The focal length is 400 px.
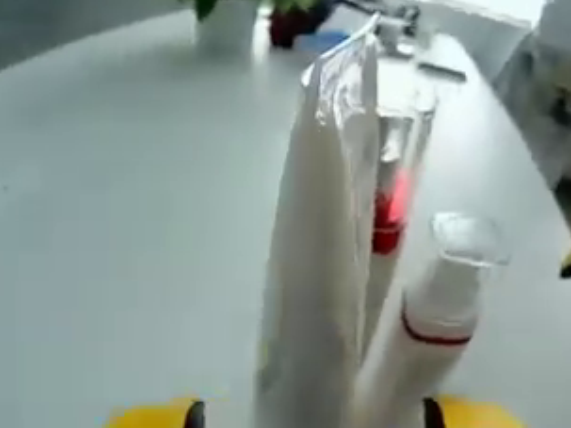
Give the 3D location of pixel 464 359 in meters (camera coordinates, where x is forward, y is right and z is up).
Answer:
(0.225, 0.114, -0.092)

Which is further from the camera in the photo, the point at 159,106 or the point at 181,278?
the point at 159,106

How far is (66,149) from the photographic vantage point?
0.423 meters

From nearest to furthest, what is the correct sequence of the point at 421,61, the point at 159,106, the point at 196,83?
the point at 159,106
the point at 196,83
the point at 421,61

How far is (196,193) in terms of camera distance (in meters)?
0.361

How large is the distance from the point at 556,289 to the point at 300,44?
2.213 feet

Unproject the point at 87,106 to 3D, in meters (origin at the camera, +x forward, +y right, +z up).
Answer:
(0.543, -0.302, 0.166)

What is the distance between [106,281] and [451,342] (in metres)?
0.227

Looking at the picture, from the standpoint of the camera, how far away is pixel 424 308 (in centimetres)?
13.4

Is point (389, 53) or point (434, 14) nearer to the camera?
point (389, 53)

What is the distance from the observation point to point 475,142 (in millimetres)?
512

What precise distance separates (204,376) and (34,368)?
0.109 m

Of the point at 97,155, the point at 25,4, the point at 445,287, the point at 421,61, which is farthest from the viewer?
the point at 25,4

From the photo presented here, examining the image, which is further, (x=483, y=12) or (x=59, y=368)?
(x=483, y=12)

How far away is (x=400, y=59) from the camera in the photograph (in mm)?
892

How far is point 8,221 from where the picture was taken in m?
0.307

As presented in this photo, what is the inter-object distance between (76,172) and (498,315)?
1.361ft

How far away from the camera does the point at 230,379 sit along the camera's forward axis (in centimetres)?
20.8

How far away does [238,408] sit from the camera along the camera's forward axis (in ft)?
0.638

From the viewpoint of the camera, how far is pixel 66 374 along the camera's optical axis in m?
0.197

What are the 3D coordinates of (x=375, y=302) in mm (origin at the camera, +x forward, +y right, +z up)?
(137, 32, -31)

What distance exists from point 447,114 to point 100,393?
603mm

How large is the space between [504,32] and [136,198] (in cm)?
206.6
